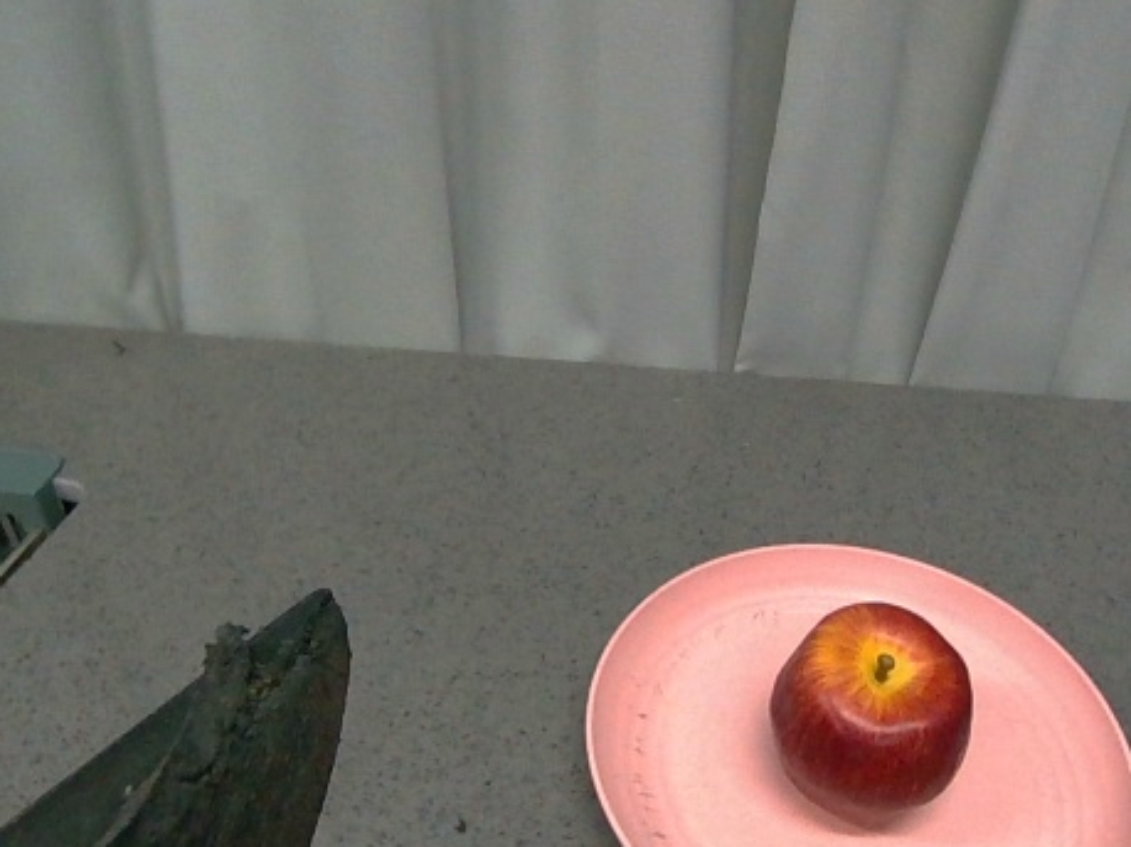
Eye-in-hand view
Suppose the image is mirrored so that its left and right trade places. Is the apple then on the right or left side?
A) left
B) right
A
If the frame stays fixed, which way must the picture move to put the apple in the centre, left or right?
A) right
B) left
B
